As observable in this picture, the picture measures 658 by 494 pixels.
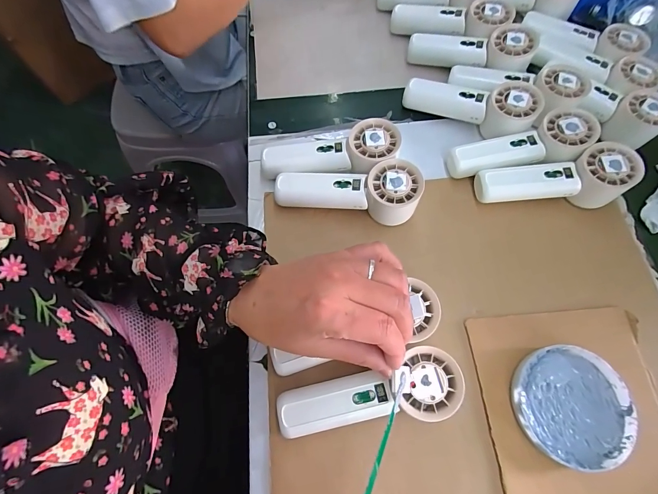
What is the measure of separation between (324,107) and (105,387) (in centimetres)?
39.4

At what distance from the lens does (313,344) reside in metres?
0.250

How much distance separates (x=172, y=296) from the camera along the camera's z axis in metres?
0.311

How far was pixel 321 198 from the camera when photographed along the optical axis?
1.209 feet

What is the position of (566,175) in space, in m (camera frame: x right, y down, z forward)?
(0.258, -0.077, 0.367)

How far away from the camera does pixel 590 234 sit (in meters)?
0.382

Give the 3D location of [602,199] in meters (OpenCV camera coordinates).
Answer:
(0.303, -0.053, 0.373)

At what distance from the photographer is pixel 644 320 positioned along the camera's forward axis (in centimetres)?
34.4

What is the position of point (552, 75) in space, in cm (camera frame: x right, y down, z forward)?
(26.9, -20.6, 40.6)

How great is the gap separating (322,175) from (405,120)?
0.158 metres

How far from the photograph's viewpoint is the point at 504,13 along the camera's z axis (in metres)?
0.442

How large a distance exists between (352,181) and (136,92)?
50.2cm

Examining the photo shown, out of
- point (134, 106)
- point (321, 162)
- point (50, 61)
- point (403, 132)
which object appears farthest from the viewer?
point (50, 61)

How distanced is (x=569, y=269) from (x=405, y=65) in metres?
0.338

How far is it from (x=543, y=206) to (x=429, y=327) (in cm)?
21.8

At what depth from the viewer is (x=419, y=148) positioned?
45.1 centimetres

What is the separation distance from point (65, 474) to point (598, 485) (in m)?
0.403

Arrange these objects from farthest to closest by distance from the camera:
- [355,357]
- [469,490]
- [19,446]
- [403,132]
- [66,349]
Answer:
[403,132] → [469,490] → [355,357] → [66,349] → [19,446]

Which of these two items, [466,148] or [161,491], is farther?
[466,148]

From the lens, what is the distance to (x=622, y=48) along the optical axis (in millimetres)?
442

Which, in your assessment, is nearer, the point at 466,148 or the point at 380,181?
the point at 380,181

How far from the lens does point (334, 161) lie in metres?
0.380

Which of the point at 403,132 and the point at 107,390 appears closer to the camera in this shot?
the point at 107,390
